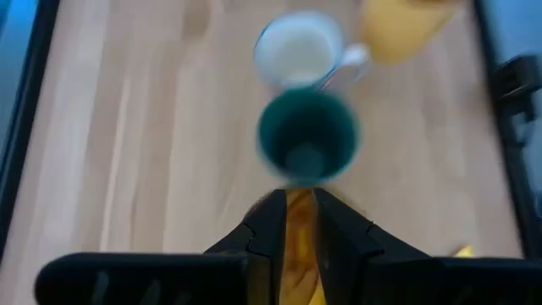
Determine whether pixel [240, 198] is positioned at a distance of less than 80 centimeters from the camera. Yes
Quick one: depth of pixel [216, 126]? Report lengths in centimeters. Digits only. 41.9
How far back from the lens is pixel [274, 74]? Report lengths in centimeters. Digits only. 27.3
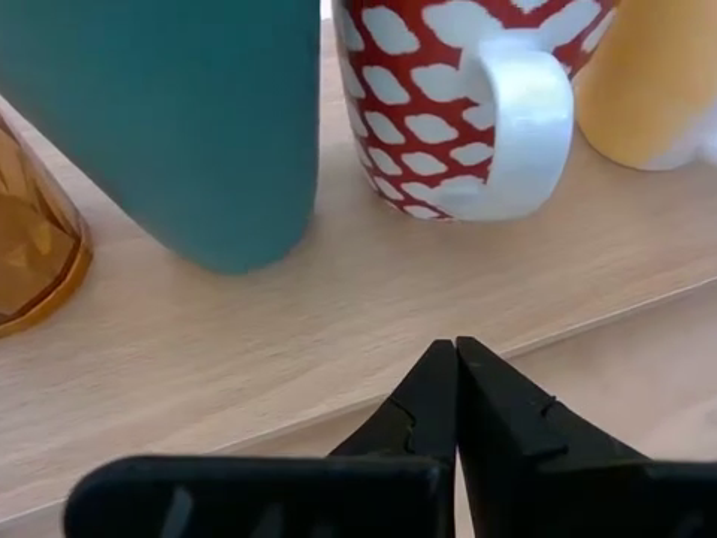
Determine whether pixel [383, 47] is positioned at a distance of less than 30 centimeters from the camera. Yes
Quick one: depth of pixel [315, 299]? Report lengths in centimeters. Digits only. 18.5
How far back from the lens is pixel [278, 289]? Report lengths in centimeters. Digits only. 18.7
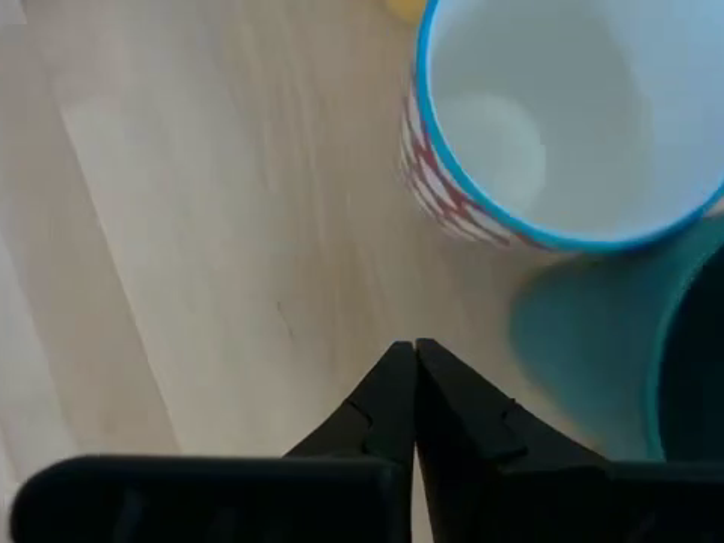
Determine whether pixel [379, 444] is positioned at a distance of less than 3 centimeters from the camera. No
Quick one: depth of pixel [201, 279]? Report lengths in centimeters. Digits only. 25.4
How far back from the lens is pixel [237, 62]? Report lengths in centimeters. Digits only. 25.4
